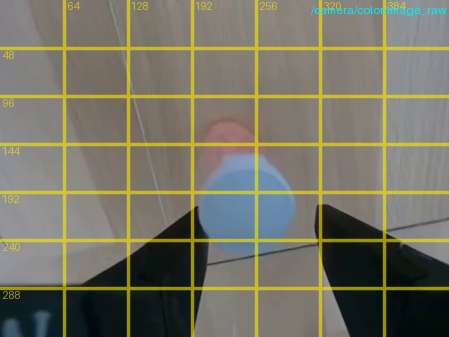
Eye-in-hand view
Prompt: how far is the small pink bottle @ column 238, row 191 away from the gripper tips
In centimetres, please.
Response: 3 centimeters.

